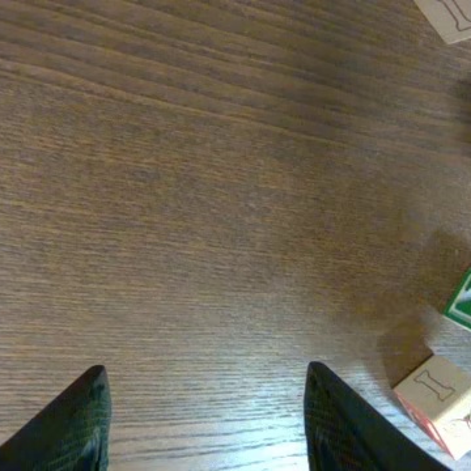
(1) Estimate the sideways and vertical offset of the butterfly block @ (442,397) from the gripper's line of sight.
Solution: Needs 4.5 inches right and 3.5 inches down to point at the butterfly block @ (442,397).
(2) Teleop check — nudging the hand 1 inch forward, would it still be short of the butterfly block @ (442,397)? True or false?
Solution: true
